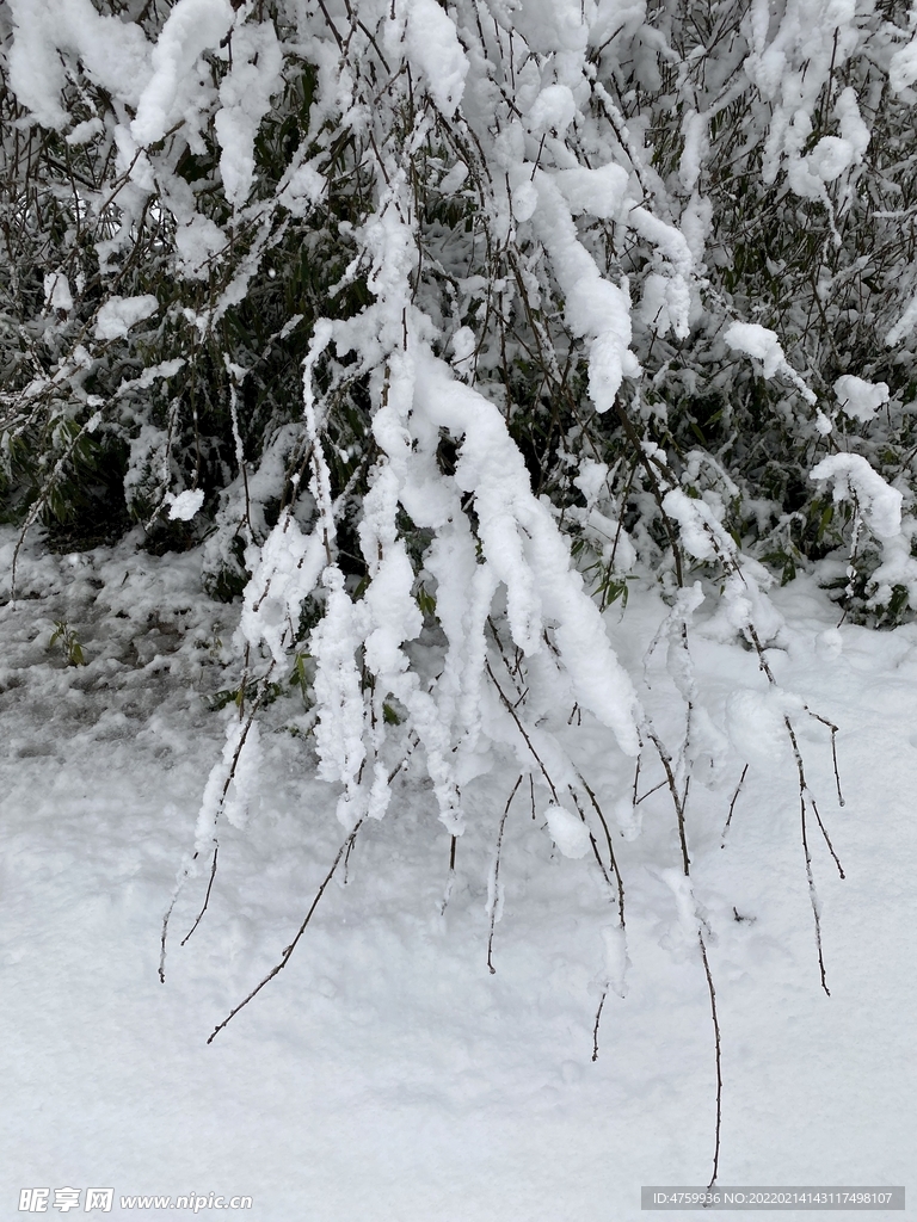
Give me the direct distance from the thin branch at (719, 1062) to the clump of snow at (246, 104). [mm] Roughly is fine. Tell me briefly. Around 1357 mm.
